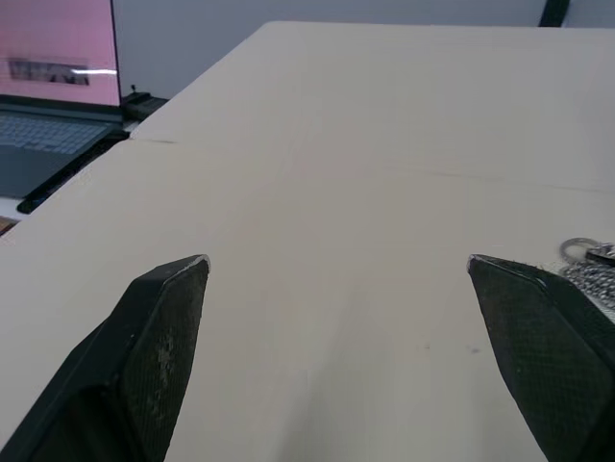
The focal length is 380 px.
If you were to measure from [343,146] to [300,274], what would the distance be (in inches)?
6.11

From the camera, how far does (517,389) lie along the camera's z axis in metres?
0.078

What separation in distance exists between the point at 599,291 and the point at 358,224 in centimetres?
13.6

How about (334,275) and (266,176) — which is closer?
(334,275)

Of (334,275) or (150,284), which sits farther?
(334,275)

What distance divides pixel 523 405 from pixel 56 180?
0.578 metres

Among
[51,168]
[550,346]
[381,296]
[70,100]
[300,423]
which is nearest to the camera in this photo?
[550,346]

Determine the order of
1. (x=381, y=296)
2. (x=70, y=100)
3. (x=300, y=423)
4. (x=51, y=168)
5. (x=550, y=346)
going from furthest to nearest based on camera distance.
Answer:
(x=70, y=100) > (x=51, y=168) > (x=381, y=296) > (x=300, y=423) > (x=550, y=346)

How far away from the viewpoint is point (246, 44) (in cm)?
61.8

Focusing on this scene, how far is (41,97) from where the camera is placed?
689mm

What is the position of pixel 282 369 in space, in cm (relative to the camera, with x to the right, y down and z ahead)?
(-1.0, 6.2, 17.1)

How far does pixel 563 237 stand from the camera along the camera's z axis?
0.743 feet

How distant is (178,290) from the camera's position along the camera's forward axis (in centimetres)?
7.8

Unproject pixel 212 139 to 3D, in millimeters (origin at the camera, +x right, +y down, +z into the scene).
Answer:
(-89, -89, 361)

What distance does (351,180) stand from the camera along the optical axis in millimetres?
289

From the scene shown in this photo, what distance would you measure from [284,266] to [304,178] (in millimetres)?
97

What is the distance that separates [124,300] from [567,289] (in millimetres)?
82

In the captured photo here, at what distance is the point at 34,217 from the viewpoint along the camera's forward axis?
28.4 centimetres

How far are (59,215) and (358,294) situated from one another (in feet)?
0.769

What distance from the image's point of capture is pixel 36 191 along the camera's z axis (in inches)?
18.79

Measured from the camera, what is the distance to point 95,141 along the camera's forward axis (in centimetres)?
59.5

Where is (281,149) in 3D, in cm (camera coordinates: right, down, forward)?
(-2.2, -7.3, 33.5)

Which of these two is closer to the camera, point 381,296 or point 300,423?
point 300,423
